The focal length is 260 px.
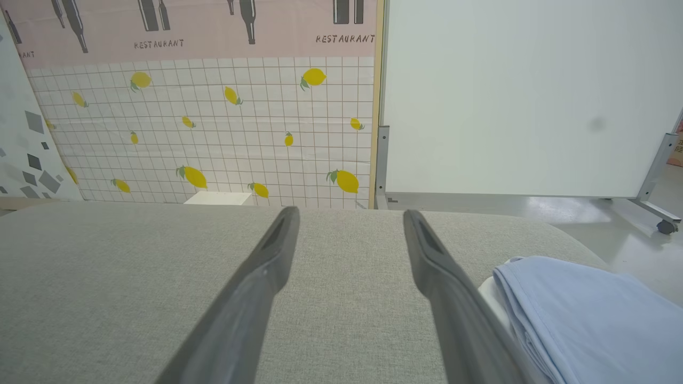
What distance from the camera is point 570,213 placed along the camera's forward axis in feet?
3.77

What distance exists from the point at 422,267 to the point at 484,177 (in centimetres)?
114.9

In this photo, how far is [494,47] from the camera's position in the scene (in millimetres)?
876

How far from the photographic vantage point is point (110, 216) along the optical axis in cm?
45.1

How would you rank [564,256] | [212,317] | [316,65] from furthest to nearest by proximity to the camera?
[316,65] → [564,256] → [212,317]

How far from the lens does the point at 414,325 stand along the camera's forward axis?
9.86 inches

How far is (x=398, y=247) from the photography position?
35.9cm

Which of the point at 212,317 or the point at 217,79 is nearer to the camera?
the point at 212,317

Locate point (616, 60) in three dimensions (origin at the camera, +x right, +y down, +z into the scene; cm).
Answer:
(94.1, -45.3, 85.6)

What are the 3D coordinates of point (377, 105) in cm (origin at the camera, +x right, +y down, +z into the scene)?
(11.4, -27.5, 84.9)

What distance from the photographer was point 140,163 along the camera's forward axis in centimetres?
101.3

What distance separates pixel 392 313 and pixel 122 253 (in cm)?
35.9

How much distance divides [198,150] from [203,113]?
0.14m

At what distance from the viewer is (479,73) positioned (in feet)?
3.00

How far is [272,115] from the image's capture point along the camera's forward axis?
0.89 metres

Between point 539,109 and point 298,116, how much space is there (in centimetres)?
87.0

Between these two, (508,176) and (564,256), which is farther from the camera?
(508,176)

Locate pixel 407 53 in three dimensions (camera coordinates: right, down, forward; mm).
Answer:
(225, -478, 904)

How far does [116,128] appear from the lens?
3.133 feet

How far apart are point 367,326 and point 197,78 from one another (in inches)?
36.44

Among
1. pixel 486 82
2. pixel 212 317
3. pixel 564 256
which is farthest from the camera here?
pixel 486 82

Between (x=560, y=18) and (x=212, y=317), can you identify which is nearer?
(x=212, y=317)

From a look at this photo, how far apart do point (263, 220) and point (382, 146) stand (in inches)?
27.95
